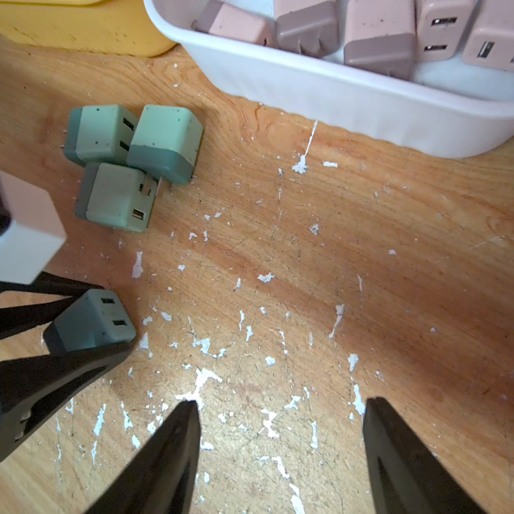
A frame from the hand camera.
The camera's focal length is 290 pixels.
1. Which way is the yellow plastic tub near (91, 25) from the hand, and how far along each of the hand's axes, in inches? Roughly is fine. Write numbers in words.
Left by six inches, then up by five inches, then forward by eight inches
